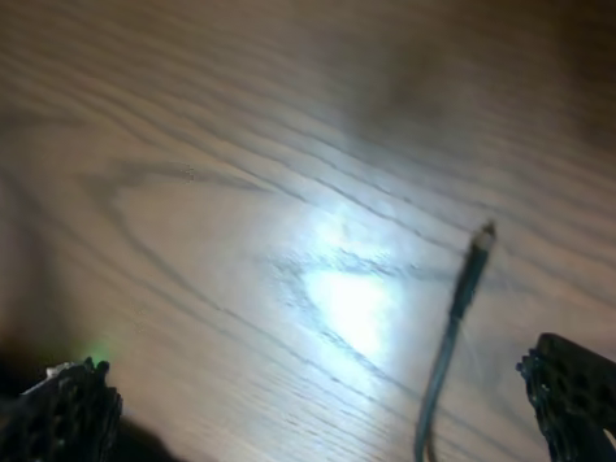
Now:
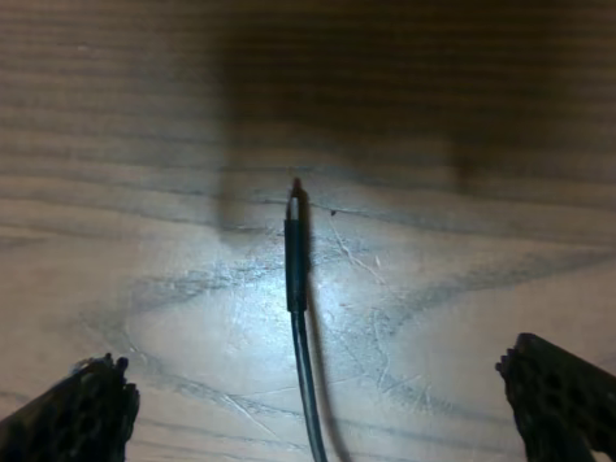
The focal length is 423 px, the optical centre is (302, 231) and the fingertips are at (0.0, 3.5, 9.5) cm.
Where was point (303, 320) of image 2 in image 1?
[457, 328]
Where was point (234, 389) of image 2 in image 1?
[364, 352]
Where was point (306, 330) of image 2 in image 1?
[455, 336]
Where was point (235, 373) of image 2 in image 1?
[372, 340]
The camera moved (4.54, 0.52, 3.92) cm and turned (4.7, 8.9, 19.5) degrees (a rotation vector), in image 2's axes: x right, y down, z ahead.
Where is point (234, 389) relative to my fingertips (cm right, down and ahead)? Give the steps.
In image 1: (364, 352)
Lens distortion: small
With the camera's turn undone = (364, 352) rotated by (-4.7, -8.9, -19.5) degrees = (343, 370)
Disparity in x = 343 - 234 = 109 px
Pixels from centre = 343 - 302 = 41 px
Depth = (focal length * move right - pixels from centre * move ahead) / disparity = (423 * 4.54 - 41 * 3.92) / 109 = (1920.42 - 160.72) / 109 = 1759.7 / 109 = 16.1 cm
Right of the camera = (x - centre x) * depth / focal length = (234 - 302) * 16.1 / 423 = -2.6 cm
Down from the camera = (y - centre y) * depth / focal length = (389 - 231) * 16.1 / 423 = 6.0 cm
Offset = (right, down, depth) - fingertips = (-2.6, 6.0, 16.1) - (0.0, 3.5, 9.5) = (-2.6, 2.5, 6.6) cm
Is that point where the fingertips would close? no
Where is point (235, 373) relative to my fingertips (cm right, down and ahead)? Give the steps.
In image 1: (372, 340)
Lens distortion: small
With the camera's turn undone = (372, 340) rotated by (-4.7, -8.9, -19.5) degrees = (346, 356)
Disparity in x = 346 - 235 = 111 px
Pixels from centre = 346 - 302 = 44 px
Depth = (focal length * move right - pixels from centre * move ahead) / disparity = (423 * 4.54 - 44 * 3.92) / 111 = (1920.42 - 172.48) / 111 = 1747.94 / 111 = 15.7 cm
Right of the camera = (x - centre x) * depth / focal length = (235 - 302) * 15.7 / 423 = -2.5 cm
Down from the camera = (y - centre y) * depth / focal length = (373 - 231) * 15.7 / 423 = 5.3 cm
Offset = (right, down, depth) - fingertips = (-2.5, 5.3, 15.7) - (0.0, 3.5, 9.5) = (-2.5, 1.8, 6.2) cm
Is that point where the fingertips would close? no
